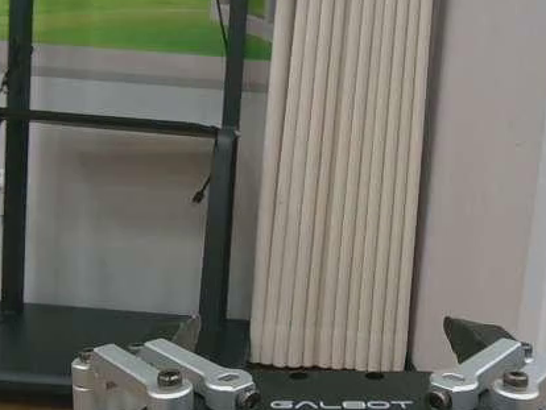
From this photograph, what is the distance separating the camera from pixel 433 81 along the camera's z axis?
1207 mm

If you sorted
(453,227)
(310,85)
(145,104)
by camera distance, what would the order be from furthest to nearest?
(145,104) → (310,85) → (453,227)

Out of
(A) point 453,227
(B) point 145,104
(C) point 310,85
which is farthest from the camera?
(B) point 145,104

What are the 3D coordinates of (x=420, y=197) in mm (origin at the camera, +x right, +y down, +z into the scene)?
(363, -19, 1261)

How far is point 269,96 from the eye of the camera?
48.36 inches

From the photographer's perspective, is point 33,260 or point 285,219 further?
point 33,260

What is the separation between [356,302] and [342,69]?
558 millimetres

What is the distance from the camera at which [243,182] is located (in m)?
1.39

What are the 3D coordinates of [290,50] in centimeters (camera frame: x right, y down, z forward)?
(4.3, -36.3, 121.9)

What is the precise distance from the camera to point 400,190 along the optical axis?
1.22m

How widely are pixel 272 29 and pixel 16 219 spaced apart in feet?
2.61

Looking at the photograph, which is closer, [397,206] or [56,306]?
[397,206]

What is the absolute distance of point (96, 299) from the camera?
145.3 centimetres

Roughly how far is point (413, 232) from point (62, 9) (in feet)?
3.51

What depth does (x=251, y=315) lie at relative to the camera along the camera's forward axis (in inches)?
50.38

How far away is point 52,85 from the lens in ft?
4.61

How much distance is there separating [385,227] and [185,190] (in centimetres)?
54.4

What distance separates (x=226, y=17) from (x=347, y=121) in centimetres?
44.0

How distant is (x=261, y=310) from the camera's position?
1263 mm

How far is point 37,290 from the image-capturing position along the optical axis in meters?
1.46

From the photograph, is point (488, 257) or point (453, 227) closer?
point (488, 257)

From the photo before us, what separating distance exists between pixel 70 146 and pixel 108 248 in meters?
0.29

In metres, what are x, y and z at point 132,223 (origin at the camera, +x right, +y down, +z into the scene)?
(-0.380, 0.050, 1.426)
